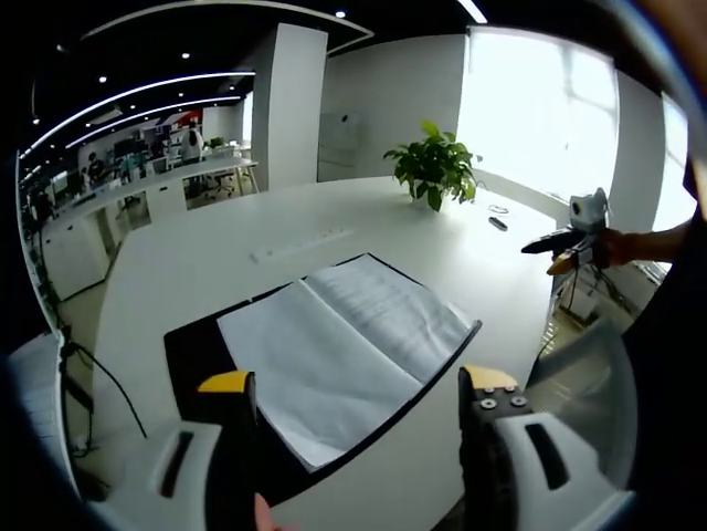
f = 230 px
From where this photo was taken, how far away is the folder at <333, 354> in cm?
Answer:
31.2
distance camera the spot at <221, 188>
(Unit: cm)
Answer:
355.2
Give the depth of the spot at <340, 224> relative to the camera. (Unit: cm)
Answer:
72.5
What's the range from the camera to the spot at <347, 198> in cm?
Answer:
97.5
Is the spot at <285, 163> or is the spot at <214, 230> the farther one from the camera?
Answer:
spot at <285, 163>
